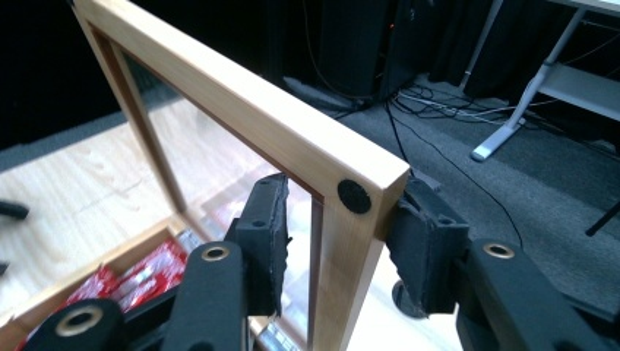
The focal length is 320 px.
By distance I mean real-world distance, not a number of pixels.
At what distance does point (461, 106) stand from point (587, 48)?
59.9 cm

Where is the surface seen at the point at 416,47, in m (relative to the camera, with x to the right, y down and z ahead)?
(0.585, -0.703, 1.741)

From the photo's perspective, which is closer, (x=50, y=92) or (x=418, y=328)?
(x=418, y=328)

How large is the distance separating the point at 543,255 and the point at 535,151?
66.5cm

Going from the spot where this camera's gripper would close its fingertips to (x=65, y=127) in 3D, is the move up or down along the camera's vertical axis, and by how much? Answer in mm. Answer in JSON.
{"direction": "up", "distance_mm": 201}

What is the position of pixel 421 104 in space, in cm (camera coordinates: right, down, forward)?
(66.5, -41.9, 187.8)

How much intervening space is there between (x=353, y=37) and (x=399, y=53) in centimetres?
29.3

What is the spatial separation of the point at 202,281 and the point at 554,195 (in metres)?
1.753

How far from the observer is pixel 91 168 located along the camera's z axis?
1.604 feet

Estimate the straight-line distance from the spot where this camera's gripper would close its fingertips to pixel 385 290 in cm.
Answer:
30.3

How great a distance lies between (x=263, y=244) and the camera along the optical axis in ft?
0.232

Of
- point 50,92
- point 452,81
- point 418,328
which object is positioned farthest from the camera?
point 452,81

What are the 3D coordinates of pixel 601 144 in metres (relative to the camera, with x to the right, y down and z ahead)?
(1.533, -0.165, 1.656)

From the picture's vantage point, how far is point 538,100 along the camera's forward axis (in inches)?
66.82

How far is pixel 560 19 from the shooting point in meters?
1.525

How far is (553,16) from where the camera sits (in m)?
1.560

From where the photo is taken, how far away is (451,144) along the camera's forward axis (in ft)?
5.357

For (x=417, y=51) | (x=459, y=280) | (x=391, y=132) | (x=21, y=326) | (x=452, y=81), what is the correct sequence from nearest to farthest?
1. (x=459, y=280)
2. (x=21, y=326)
3. (x=391, y=132)
4. (x=417, y=51)
5. (x=452, y=81)

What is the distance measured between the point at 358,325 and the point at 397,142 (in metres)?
1.374

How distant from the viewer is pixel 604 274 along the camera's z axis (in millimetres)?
1139

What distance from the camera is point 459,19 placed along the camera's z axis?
5.878ft

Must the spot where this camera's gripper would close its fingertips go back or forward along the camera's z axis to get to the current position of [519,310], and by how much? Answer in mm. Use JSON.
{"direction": "back", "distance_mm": 62}

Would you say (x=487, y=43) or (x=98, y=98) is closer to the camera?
(x=98, y=98)

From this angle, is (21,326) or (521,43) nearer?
(21,326)

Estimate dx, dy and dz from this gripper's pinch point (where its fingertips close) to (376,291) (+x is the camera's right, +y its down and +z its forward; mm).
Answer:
(70, 130, 261)

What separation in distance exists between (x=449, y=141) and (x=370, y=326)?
149.9cm

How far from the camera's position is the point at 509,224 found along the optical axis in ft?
4.206
